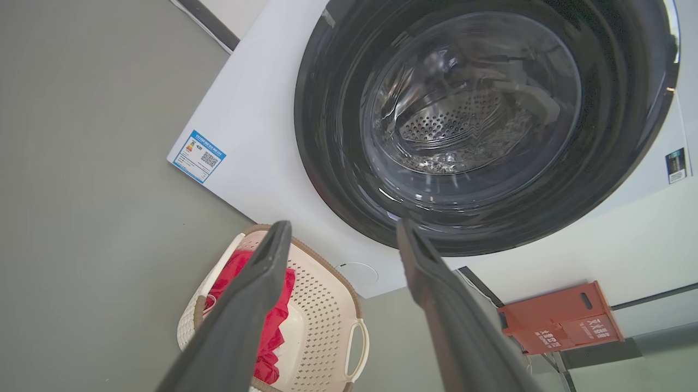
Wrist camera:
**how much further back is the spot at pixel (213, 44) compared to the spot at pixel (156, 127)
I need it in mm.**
259 mm

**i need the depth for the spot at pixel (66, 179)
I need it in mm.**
405 mm

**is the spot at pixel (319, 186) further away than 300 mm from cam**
yep

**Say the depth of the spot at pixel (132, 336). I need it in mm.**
371 mm

